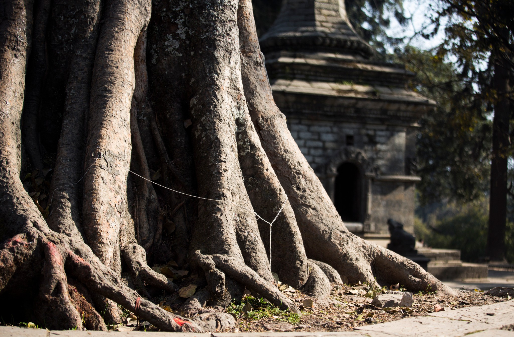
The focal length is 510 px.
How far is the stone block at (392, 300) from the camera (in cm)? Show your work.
Opposite edges: (371, 302), (413, 301)
Physical span ≈ 34.7 cm
Apparent span = √((413 − 371)² + (302 − 301)²) = 42 px
Distance from the camera = focal length × physical span / apparent span = 510 × 34.7 / 42 = 421.4 cm
